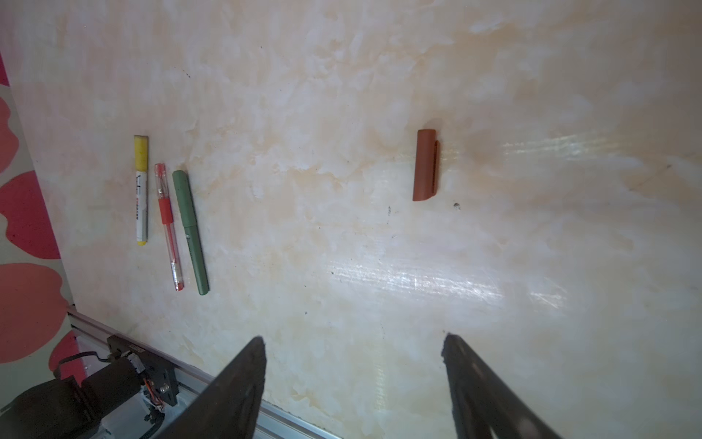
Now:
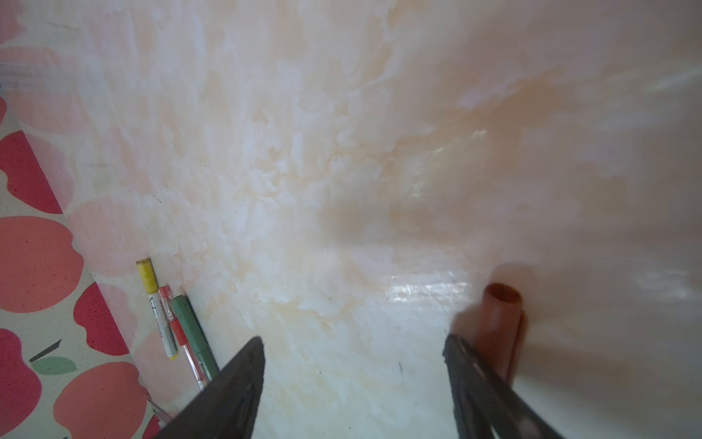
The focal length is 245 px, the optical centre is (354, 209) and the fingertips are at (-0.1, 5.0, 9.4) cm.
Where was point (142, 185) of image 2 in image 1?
[170, 59]
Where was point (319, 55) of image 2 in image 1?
out of view
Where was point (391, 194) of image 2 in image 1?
[416, 82]
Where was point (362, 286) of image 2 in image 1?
[377, 149]
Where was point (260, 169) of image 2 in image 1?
[317, 55]
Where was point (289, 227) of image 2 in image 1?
[329, 104]
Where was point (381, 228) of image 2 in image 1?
[403, 106]
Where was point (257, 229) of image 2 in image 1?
[298, 105]
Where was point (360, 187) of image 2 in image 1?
[396, 75]
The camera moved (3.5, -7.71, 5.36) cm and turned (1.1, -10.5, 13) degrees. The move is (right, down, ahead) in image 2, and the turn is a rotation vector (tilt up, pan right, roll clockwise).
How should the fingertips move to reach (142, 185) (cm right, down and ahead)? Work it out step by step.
Same point in image 1: (170, 59)
Lens distortion: small
Without the rotation = (170, 59) rotated by (-1.1, 10.5, -13) degrees = (210, 117)
Parallax in x = 210 - 142 = 68 px
Pixels from centre = 210 - 354 = -144 px
Depth = (focal length · move right - pixels from centre · move ahead) / parallax = (245 · 3.5 - (-144) · 5.36) / 68 = (857.5 - (-771.84)) / 68 = 1629.34 / 68 = 24.0 cm
Right of the camera ≈ -20.8 cm
Down from the camera ≈ -2.1 cm
From the fingertips = (right, down, depth) - fingertips = (-20.8, -2.1, 24.0) - (-0.1, 5.0, 9.4) = (-20.7, -7.1, 14.6) cm
Between the fingers? no
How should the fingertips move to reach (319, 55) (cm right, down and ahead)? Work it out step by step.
Same point in image 1: out of view, so can't triangulate
Depth by eye ≈ 9.5 cm
Right of the camera ≈ -1.4 cm
Down from the camera ≈ -5.6 cm
From the fingertips = (right, down, depth) - fingertips = (-1.4, -5.6, 9.5) - (-0.1, 5.0, 9.4) = (-1.3, -10.6, 0.1) cm
Between the fingers? no
